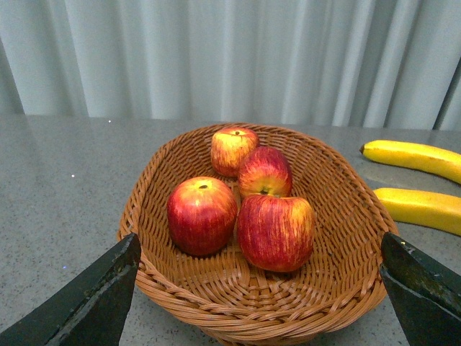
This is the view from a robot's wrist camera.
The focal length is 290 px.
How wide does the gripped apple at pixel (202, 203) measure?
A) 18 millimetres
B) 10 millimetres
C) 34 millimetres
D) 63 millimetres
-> D
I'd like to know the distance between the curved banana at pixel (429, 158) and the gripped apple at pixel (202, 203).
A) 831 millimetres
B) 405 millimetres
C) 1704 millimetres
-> B
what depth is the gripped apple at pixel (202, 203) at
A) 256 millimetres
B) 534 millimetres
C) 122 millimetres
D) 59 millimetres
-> A
